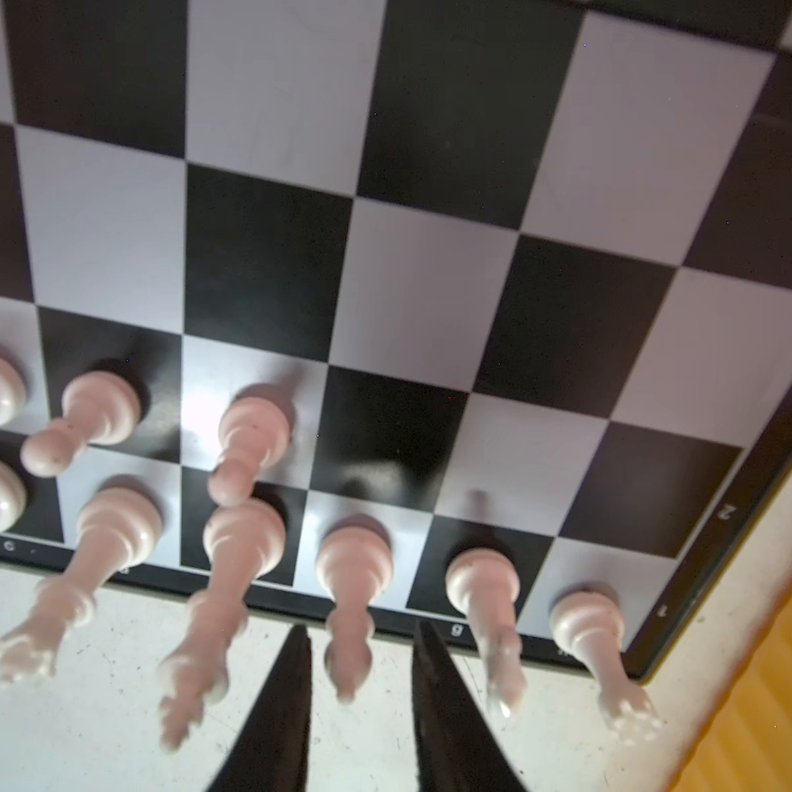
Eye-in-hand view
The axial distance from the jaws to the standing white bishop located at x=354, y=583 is 1.1 centimeters.
